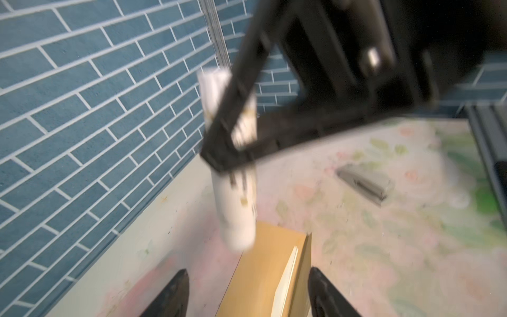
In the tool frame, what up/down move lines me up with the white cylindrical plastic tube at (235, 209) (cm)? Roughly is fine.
Shift 3 centimeters up.
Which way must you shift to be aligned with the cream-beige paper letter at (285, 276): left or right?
Right, no doubt.
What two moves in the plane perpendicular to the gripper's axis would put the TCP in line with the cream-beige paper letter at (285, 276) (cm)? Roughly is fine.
Go 7 centimeters right and 20 centimeters down.
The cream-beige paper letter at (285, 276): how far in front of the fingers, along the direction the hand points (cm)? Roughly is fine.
14 centimeters or so.
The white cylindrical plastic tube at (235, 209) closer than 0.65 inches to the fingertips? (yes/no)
No
